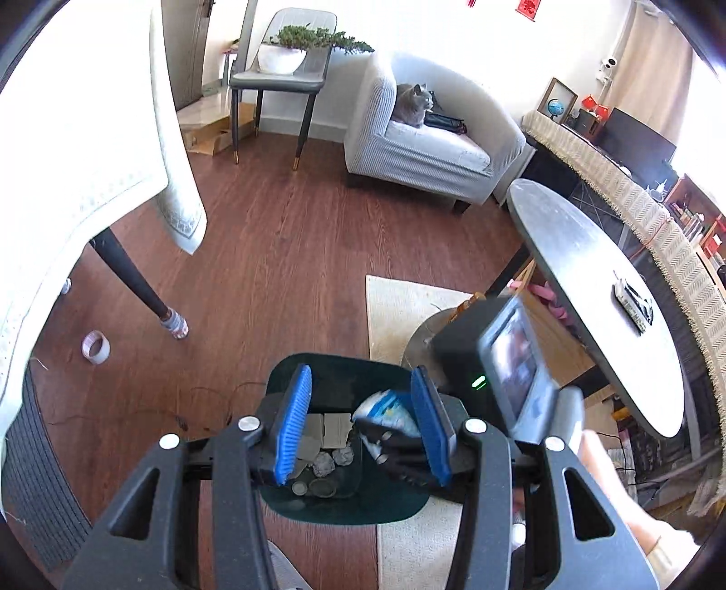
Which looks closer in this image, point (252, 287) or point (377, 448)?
point (377, 448)

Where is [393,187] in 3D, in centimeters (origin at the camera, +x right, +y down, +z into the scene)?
(16.1, -55.9, 129.2)

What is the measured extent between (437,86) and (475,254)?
36.92 inches

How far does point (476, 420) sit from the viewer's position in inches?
3.10

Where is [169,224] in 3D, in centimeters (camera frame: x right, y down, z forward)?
(-29.9, -11.9, 35.2)

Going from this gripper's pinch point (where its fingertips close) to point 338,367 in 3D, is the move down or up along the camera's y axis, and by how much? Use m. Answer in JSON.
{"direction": "down", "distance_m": 0.061}

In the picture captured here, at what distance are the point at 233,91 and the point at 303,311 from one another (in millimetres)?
1014

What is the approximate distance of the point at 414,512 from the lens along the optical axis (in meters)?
0.26

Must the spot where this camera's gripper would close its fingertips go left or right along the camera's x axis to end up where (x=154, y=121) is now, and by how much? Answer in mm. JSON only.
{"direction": "left", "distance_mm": 240}

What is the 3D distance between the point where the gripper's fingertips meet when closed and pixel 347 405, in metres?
0.44

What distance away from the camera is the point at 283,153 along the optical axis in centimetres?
126.8

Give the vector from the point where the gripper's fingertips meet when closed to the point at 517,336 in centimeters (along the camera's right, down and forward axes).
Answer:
(9.2, -1.4, 1.3)

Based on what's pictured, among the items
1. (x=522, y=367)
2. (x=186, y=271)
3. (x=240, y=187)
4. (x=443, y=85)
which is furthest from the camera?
(x=443, y=85)

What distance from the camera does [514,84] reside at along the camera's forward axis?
1109mm

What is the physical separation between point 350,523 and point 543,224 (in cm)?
43.1

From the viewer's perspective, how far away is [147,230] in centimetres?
75.7

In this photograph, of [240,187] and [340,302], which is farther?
[240,187]

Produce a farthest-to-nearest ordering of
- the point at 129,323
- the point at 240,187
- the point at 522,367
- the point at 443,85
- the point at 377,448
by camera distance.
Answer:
the point at 443,85, the point at 240,187, the point at 129,323, the point at 377,448, the point at 522,367

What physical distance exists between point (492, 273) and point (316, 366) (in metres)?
0.95

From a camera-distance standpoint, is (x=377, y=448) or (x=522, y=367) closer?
(x=522, y=367)

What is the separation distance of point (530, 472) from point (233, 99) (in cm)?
138.1

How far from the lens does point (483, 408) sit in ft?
0.38

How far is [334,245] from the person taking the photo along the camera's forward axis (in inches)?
36.54

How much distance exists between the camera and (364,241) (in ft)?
3.21

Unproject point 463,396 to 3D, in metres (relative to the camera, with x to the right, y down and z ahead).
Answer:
(0.050, 0.047, 0.124)

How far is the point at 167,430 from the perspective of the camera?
0.46 meters

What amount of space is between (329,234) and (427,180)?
0.50 m
